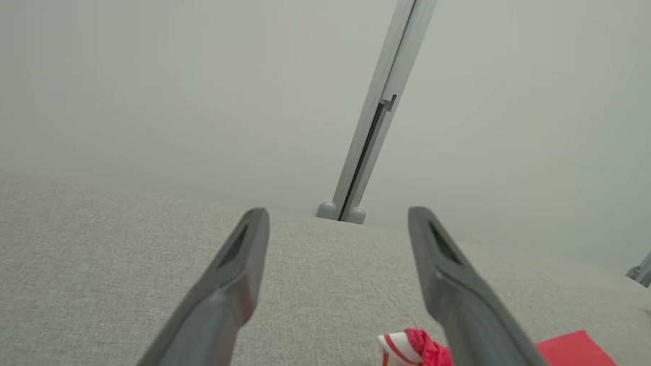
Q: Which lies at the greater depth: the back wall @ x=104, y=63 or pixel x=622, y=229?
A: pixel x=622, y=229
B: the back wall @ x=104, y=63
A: A
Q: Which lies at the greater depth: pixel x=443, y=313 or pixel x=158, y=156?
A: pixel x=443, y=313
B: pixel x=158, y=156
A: B
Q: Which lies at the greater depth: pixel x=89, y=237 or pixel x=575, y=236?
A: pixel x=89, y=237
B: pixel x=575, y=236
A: B
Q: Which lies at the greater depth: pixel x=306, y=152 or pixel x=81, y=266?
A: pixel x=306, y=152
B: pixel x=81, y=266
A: A
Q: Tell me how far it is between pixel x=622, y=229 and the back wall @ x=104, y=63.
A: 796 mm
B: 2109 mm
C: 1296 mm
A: C
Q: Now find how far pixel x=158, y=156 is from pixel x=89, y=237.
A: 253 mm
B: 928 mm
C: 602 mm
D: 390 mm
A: D
